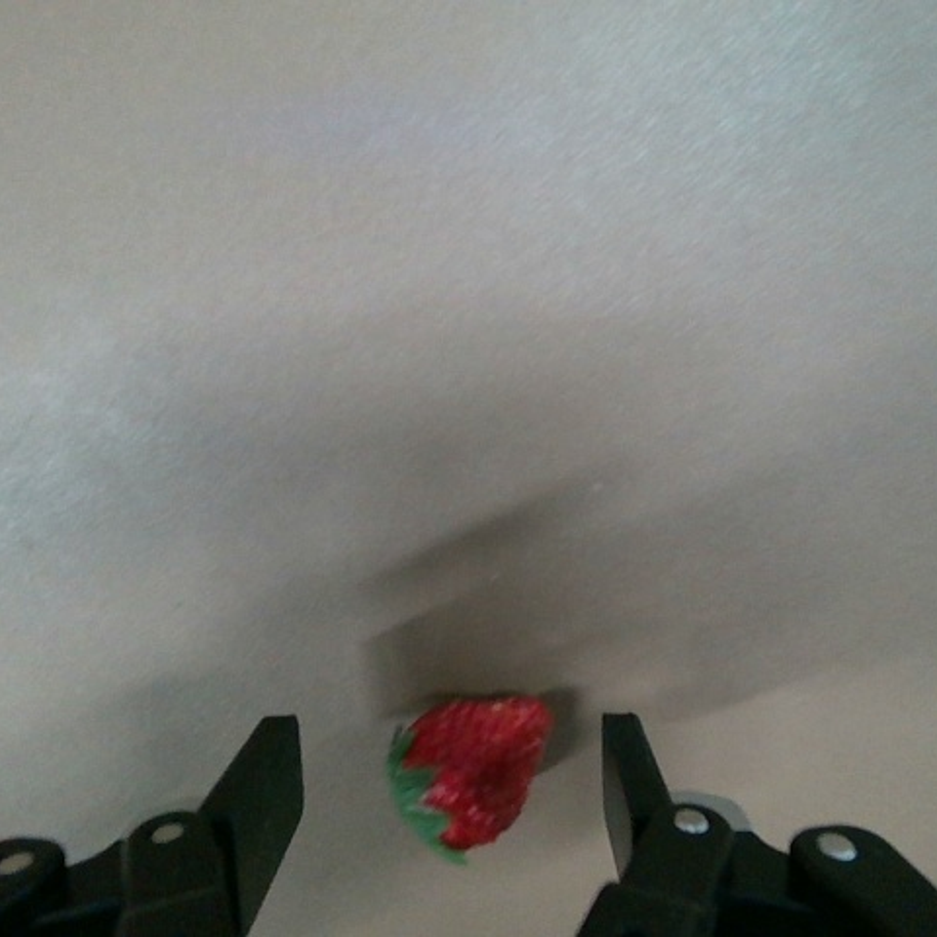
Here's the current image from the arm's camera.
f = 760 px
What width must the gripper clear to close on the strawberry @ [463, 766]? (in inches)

I'd put it at 1.5 in.

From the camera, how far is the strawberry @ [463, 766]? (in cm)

Maybe 15.4 cm.

